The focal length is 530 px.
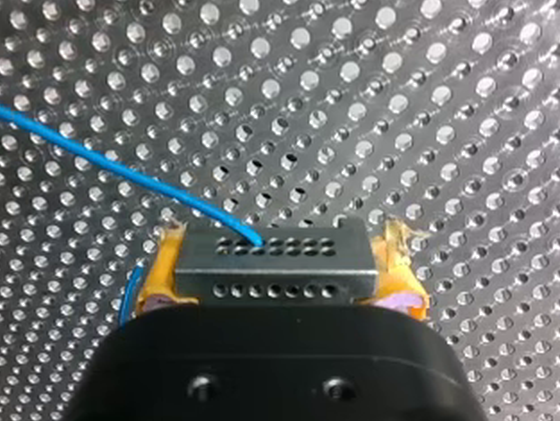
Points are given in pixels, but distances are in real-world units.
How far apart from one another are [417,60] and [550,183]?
93mm

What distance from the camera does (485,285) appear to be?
30.7 centimetres

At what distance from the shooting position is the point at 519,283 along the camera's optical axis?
302mm

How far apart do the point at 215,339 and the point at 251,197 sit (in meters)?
0.228

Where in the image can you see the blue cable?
(76,146)

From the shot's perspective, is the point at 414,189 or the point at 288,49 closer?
the point at 288,49

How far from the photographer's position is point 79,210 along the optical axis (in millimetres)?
333

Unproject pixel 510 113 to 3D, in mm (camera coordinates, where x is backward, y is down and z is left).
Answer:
(-258, -46, -110)

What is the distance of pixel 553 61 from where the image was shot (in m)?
0.244

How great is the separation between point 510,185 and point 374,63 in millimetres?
94

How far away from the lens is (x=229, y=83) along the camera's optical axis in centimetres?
27.5

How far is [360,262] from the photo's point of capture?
118 mm

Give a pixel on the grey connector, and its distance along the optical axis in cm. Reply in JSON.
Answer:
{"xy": [274, 262], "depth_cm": 11.7}

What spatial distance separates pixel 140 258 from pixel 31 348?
5.53 inches

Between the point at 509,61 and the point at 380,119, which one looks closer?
the point at 509,61

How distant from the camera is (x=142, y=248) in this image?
33.9cm

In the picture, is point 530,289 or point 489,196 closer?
point 489,196

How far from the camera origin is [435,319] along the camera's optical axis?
0.324 metres

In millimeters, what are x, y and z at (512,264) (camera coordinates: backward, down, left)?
(-297, 30, -128)
